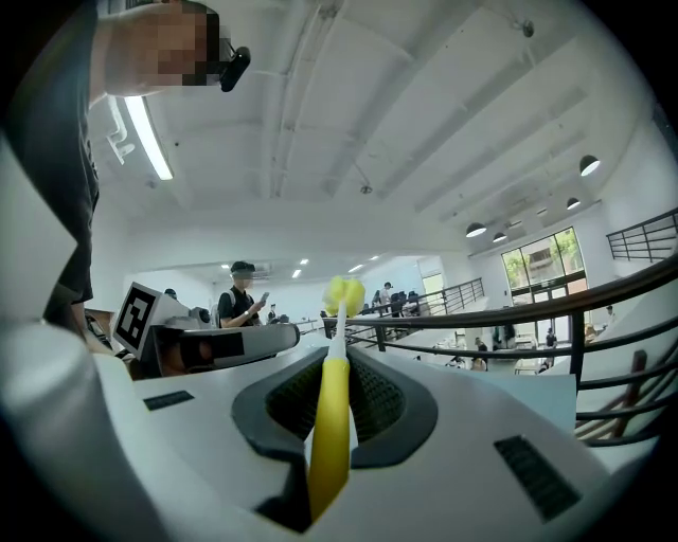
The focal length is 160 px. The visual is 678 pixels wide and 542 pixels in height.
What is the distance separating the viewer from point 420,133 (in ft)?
6.96

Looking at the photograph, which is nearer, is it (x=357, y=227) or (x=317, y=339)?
(x=317, y=339)

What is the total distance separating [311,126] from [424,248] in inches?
158.51

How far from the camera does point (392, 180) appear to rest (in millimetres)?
3311

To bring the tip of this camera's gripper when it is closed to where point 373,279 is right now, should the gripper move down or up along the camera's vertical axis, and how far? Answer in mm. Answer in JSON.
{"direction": "down", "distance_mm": 345}

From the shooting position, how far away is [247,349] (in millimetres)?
114

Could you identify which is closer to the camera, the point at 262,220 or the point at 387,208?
the point at 262,220

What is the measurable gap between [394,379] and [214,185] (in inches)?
135.42

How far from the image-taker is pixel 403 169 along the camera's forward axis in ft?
9.87

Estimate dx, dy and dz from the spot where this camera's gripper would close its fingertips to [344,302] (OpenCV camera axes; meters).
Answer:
(0.016, -0.015, 0.074)

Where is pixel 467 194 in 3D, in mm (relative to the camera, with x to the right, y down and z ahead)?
(3585, -2063, 3410)

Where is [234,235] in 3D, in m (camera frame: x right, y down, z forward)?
(-1.812, -0.599, 2.514)

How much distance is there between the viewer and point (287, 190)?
291.7 cm

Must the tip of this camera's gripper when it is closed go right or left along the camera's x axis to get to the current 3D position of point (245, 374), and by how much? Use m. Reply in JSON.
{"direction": "left", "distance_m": 0.037}

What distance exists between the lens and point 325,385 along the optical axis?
0.08 m

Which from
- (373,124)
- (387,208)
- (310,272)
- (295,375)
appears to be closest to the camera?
(295,375)

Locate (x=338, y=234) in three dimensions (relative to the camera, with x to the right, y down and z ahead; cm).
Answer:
(3.1, -74.0, 333.1)

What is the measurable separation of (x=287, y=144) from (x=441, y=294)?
17.880 feet

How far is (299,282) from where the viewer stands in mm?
5762

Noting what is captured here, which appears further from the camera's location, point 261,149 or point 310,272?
point 310,272

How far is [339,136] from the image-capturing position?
6.778 ft

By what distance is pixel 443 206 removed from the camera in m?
4.05

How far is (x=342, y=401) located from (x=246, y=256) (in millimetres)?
2946

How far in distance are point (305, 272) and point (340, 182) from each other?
3737mm

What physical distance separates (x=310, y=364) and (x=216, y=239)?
3151 mm

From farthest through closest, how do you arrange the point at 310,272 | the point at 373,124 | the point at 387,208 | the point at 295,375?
the point at 310,272
the point at 387,208
the point at 373,124
the point at 295,375

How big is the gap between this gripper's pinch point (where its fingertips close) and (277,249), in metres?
2.92
